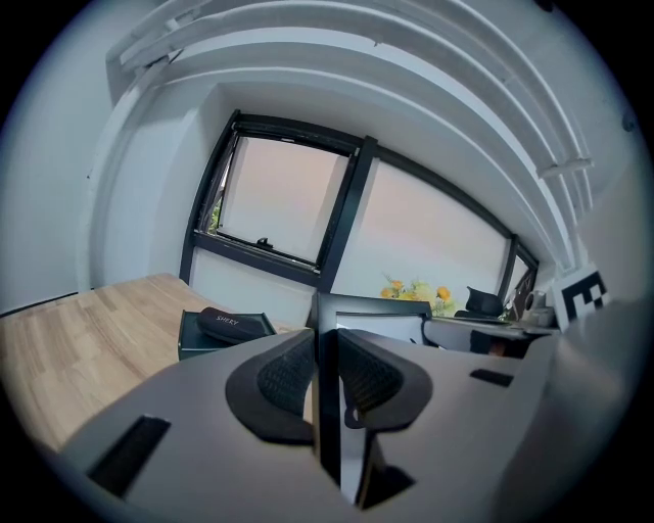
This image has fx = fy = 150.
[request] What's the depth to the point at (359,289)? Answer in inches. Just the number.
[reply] 37.0
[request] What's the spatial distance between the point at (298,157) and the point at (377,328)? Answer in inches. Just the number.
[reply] 41.9
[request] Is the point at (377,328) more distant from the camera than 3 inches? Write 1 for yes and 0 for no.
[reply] 1
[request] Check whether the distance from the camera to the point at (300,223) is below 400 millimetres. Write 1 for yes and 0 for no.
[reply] 0
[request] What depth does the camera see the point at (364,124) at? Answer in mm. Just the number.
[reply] 674
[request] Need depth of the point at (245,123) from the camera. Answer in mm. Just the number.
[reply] 732
